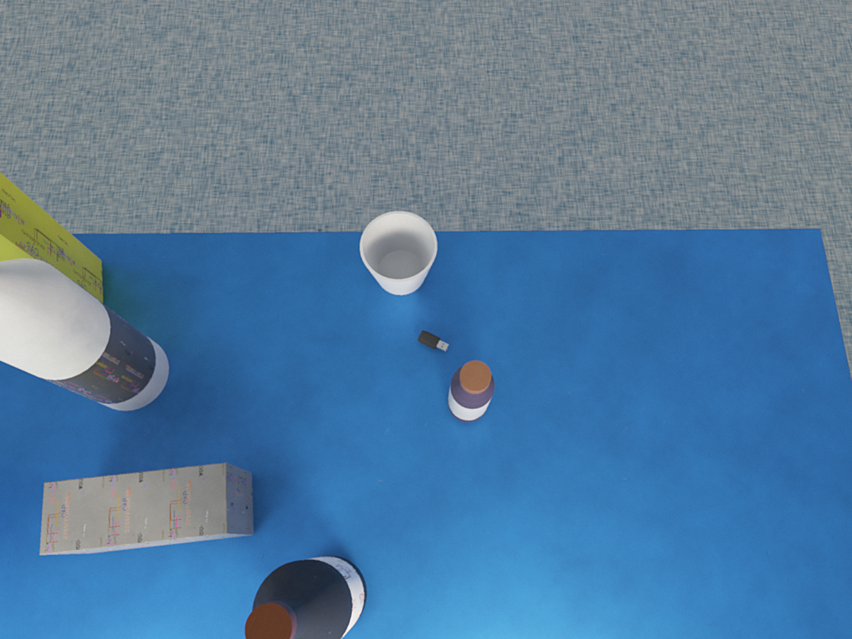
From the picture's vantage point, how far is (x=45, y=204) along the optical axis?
1.66 meters

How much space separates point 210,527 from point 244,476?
8.9 cm

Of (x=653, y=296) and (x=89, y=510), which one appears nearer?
(x=89, y=510)

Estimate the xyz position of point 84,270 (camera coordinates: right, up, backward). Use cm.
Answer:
(-39.0, 5.6, -77.8)

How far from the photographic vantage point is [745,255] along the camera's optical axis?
2.743 feet

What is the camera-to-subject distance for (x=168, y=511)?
2.104 feet

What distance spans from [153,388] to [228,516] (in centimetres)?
19.8

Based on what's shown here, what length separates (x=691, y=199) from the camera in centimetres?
166.8

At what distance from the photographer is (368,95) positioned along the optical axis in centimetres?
175.9

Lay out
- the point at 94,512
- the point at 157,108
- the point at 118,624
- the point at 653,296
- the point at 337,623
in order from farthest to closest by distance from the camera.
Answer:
the point at 157,108
the point at 653,296
the point at 118,624
the point at 94,512
the point at 337,623

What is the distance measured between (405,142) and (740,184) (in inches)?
32.83

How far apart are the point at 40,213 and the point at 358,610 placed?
507mm

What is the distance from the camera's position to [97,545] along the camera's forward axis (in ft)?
2.07

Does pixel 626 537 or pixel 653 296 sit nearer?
pixel 626 537

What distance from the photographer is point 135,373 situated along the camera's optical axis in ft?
2.33

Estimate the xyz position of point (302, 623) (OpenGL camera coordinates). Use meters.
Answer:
(-0.084, -0.207, -0.464)

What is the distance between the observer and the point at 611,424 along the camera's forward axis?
2.530ft
